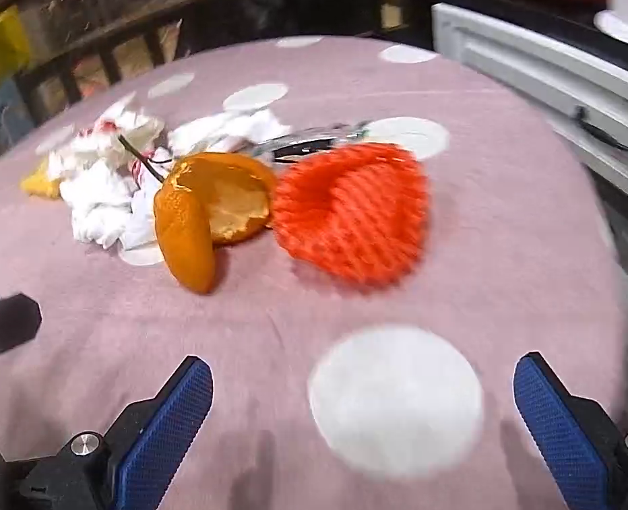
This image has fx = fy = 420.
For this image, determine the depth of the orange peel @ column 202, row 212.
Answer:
209 millimeters, roughly.
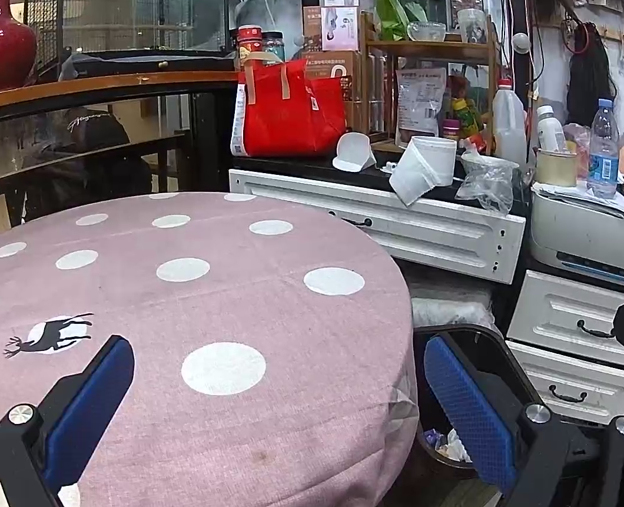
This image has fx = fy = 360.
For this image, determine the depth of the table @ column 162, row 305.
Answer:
375 millimeters, roughly.
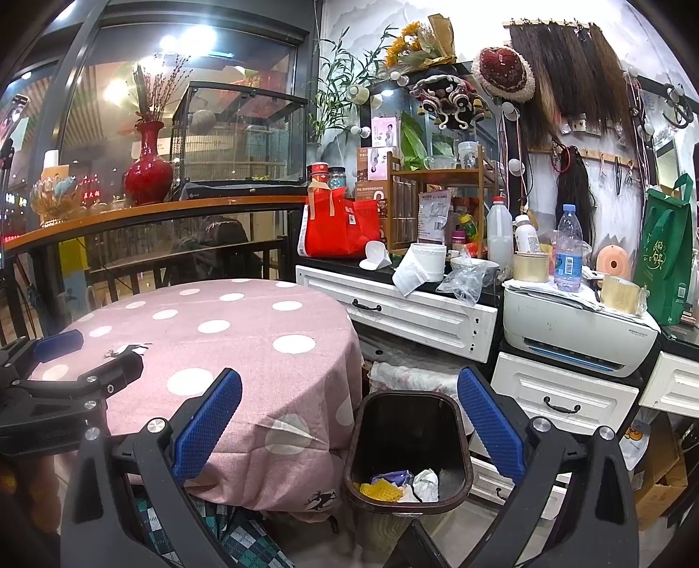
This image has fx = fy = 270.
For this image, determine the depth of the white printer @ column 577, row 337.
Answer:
417 millimeters, roughly.
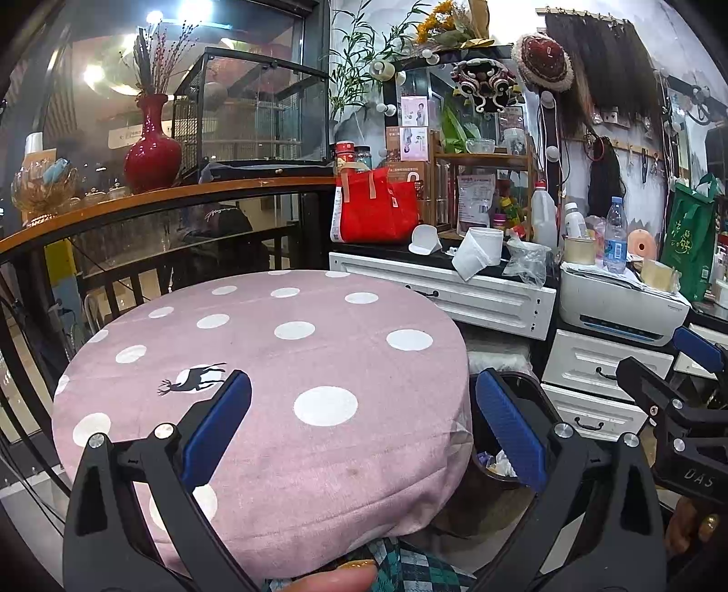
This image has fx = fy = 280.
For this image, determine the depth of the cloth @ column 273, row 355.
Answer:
396 millimeters, roughly.
